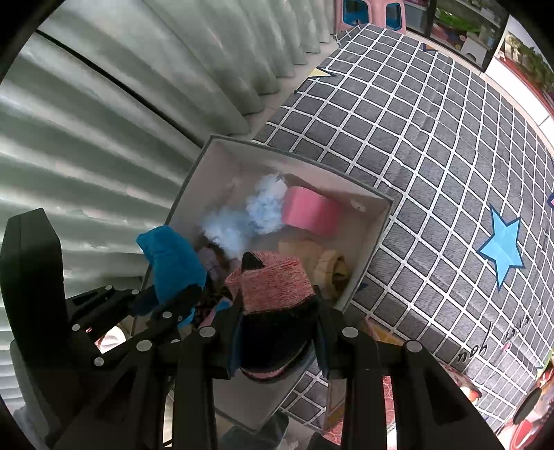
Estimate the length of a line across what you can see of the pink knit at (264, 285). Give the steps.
Physical span ≈ 3.4 cm
Edges: (242, 300), (300, 263)
Span in pixels = √((300 − 242)² + (300 − 263)²) = 69 px
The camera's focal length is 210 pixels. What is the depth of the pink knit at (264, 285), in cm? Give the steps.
Distance = focal length × physical span / span in pixels = 210 × 3.4 / 69 = 10.3 cm
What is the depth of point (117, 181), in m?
0.559
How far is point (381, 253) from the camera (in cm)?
24.7
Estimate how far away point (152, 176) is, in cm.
72.2
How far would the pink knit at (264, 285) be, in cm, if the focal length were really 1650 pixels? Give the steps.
Distance = focal length × physical span / span in pixels = 1650 × 3.4 / 69 = 81.3 cm
